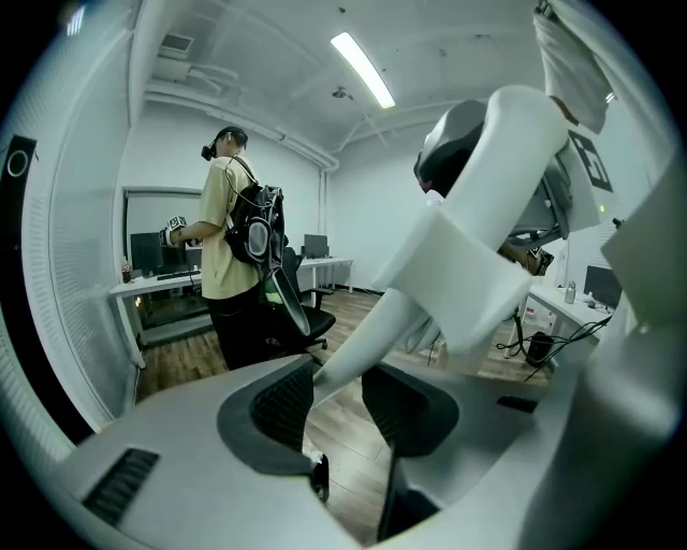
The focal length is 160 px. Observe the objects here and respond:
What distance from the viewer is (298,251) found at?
3.103 metres

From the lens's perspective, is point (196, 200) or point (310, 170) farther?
point (310, 170)

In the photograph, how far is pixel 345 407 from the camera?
905 millimetres

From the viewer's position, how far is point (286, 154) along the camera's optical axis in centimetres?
248.9

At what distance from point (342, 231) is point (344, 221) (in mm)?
216

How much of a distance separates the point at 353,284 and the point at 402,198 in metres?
2.050

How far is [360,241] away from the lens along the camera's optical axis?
3372mm

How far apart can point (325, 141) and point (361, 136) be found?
833 millimetres

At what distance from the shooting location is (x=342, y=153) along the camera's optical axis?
3180 mm

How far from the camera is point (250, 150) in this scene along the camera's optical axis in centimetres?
196.9

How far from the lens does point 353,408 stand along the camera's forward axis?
0.896 m

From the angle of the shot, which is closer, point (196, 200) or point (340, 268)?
point (196, 200)

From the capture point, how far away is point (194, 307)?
1.925 m

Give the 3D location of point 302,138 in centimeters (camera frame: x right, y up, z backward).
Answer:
(-65.8, 239.8, -224.7)

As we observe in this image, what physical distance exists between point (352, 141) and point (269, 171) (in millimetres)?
1931

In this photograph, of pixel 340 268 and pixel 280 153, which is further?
pixel 340 268

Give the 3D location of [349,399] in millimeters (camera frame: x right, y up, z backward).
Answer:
(62, -852, -977)

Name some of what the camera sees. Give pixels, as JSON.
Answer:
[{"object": "white dustpan handle", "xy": [371, 329]}]
